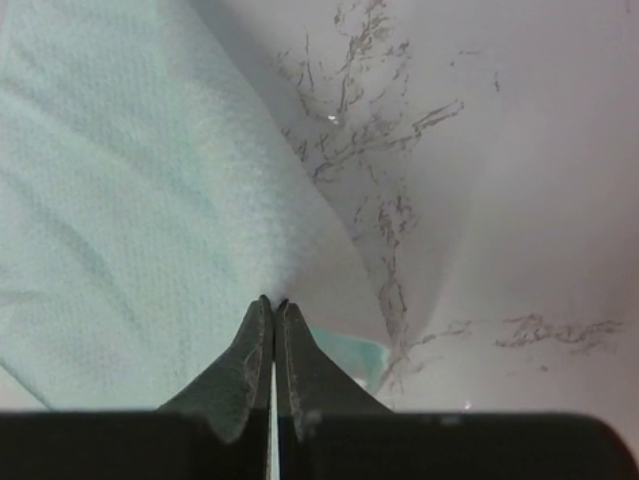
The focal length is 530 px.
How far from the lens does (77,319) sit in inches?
10.75

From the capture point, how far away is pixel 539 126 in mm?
182

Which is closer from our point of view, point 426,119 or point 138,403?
point 426,119

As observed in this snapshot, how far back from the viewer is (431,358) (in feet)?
0.68

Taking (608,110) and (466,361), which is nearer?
(608,110)

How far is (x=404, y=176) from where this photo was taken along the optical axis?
20.1 centimetres

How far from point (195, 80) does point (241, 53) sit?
2.5 cm

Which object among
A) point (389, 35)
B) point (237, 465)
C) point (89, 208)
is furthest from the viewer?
point (89, 208)

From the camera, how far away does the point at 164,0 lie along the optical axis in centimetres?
21.9

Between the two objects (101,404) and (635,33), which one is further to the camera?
(101,404)

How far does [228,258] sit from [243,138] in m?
0.07

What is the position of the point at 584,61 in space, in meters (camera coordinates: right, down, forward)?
(0.085, -0.057, 0.175)

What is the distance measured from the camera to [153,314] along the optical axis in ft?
0.83

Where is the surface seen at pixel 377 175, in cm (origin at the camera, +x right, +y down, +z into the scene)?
(2.2, -2.5, 20.5)

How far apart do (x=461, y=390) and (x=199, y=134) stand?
141mm

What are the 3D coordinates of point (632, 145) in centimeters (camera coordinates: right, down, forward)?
(9.9, -3.0, 17.4)

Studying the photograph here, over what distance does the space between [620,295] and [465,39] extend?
0.10 meters

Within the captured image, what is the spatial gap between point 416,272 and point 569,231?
54mm

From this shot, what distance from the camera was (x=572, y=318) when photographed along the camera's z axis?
0.19 metres

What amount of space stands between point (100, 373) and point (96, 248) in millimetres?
69

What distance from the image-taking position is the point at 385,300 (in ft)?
0.69

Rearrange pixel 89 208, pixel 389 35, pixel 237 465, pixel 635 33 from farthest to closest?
pixel 89 208
pixel 389 35
pixel 635 33
pixel 237 465

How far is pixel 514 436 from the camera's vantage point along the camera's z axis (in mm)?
34
